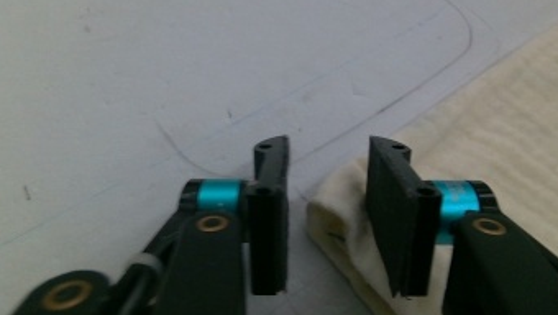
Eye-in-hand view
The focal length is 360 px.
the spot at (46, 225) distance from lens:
10.4 cm
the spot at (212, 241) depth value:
6.5 cm
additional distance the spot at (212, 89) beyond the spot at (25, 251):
3.2 cm
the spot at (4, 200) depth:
10.7 cm
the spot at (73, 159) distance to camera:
11.5 cm
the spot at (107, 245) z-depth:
10.2 cm
